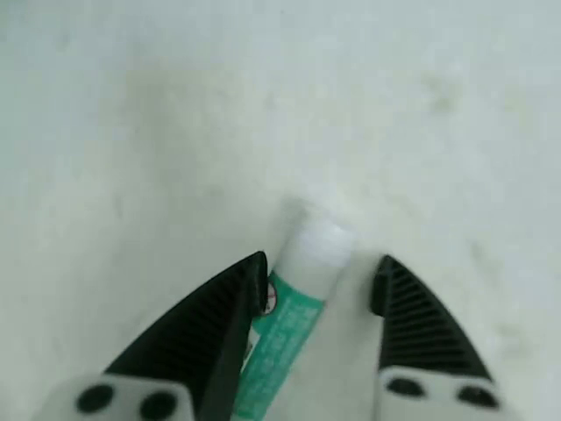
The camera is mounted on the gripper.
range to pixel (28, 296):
19.1 cm
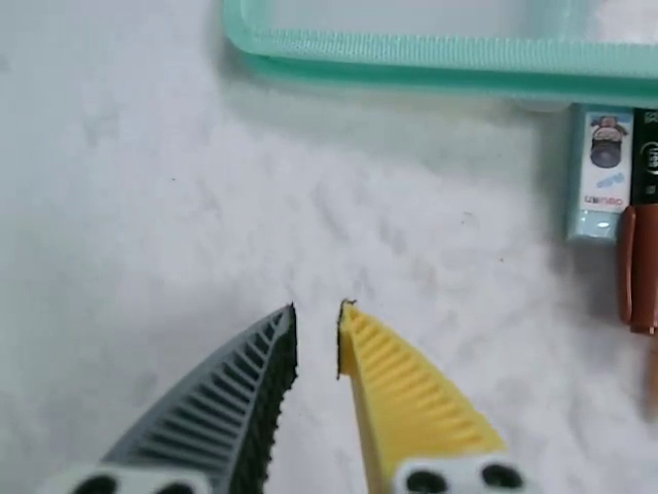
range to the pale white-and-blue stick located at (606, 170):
15.6 cm
